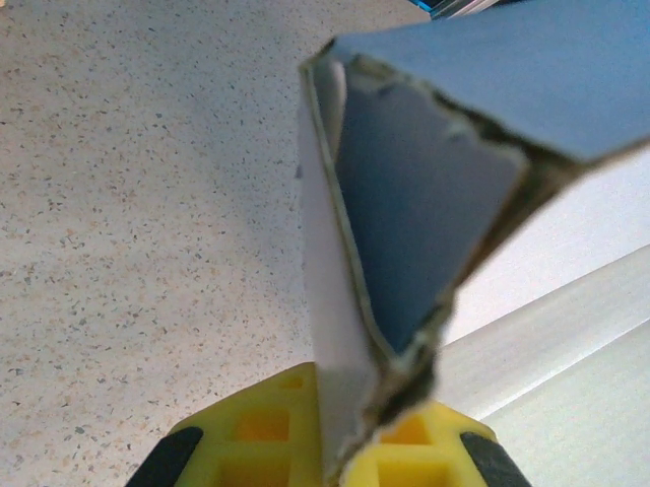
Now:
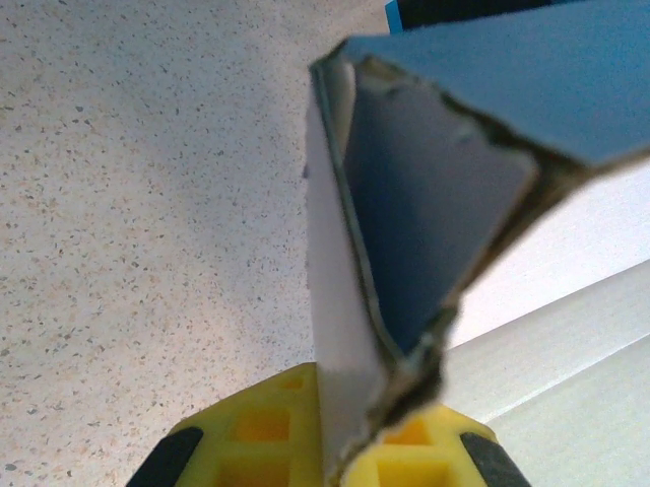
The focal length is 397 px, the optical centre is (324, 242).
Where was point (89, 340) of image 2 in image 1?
[154, 321]
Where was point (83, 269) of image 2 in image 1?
[153, 255]
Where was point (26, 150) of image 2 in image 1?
[114, 147]
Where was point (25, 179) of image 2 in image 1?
[111, 171]
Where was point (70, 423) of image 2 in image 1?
[132, 398]
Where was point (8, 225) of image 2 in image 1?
[94, 210]
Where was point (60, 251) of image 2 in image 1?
[134, 236]
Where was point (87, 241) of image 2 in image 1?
[158, 231]
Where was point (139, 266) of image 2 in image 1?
[202, 258]
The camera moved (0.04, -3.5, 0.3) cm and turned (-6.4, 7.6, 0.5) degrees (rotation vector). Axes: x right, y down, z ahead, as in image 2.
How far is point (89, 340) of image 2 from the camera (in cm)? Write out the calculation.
In image 1: (154, 321)
Lens distortion: small
Corrected for the turn = (154, 321) rotated by (6.4, -7.6, -0.5) degrees = (92, 281)
Parallax in y = 281 - 340 = -59 px
Pixels from centre = 281 - 242 = 39 px
Depth = (focal length * move down - pixels from centre * move ahead) / parallax = (397 * (-3.5) - 39 * 0.3) / (-59) = (-1389.5 - 11.7) / (-59) = -1401.2 / (-59) = 23.7 cm
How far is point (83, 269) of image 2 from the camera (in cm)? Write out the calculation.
In image 1: (153, 255)
Lens distortion: small
Corrected for the turn = (153, 255) rotated by (6.4, -7.6, -0.5) degrees = (86, 212)
Parallax in y = 212 - 269 = -57 px
Pixels from centre = 212 - 242 = -30 px
Depth = (focal length * move down - pixels from centre * move ahead) / parallax = (397 * (-3.5) - (-30) * 0.3) / (-57) = (-1389.5 - (-9)) / (-57) = -1380.5 / (-57) = 24.2 cm
